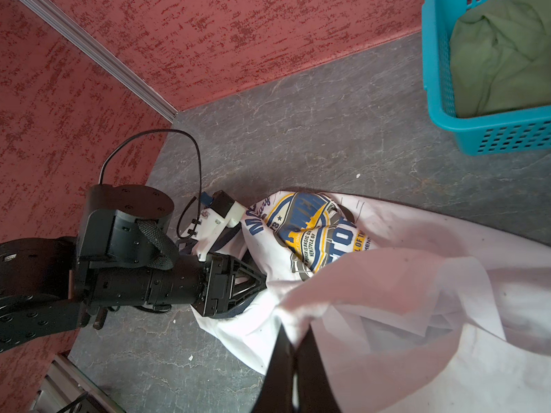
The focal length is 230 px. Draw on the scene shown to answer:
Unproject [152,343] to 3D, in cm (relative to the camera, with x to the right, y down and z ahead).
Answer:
(-23.2, 24.5, 46.5)

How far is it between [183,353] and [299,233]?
28.9 centimetres

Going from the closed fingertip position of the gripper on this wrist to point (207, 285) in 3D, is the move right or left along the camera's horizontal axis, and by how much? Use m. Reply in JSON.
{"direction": "left", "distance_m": 0.086}

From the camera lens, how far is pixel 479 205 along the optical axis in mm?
263

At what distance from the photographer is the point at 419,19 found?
41.1 centimetres

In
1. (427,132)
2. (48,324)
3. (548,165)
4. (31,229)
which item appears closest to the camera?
(48,324)

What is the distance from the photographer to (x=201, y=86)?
724 mm

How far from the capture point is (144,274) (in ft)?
0.847

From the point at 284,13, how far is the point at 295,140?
24.5 cm

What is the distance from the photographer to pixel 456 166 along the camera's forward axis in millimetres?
292

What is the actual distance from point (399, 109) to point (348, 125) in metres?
0.087

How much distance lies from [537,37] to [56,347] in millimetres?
1084

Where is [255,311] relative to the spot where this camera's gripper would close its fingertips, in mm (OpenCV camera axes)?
(-34, 93, 246)

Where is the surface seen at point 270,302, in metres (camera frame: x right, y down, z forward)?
(-0.006, 0.128, 0.335)

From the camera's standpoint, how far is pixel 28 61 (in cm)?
58.9

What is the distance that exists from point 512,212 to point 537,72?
15.8cm

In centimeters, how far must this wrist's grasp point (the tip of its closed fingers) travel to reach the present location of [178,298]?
22.5

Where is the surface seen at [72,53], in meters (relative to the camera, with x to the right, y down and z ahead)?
(-0.542, -0.386, 0.654)

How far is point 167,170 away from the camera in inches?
27.82

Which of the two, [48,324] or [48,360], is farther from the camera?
[48,360]

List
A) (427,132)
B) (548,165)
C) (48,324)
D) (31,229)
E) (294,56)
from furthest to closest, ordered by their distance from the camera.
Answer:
(31,229) > (294,56) > (427,132) > (548,165) > (48,324)

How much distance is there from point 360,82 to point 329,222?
0.280m

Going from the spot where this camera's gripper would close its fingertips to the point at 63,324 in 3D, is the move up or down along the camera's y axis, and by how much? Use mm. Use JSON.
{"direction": "down", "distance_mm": 47}

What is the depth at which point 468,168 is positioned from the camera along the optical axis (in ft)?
0.929

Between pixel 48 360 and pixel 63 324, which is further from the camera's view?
pixel 48 360

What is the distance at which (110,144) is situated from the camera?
28.64 inches

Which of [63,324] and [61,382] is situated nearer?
[63,324]
